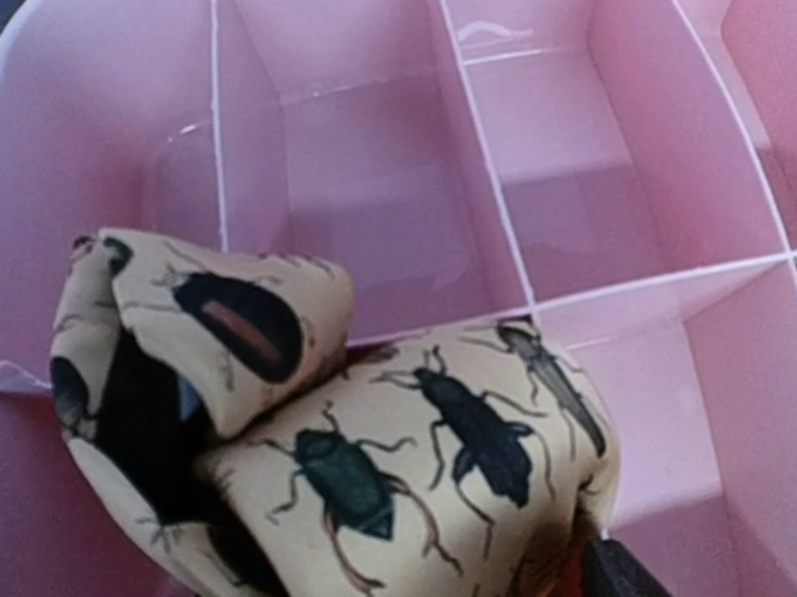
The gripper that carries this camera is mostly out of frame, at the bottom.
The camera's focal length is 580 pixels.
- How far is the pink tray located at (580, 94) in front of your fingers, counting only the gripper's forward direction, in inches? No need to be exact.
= 6
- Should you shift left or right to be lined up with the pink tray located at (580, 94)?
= right
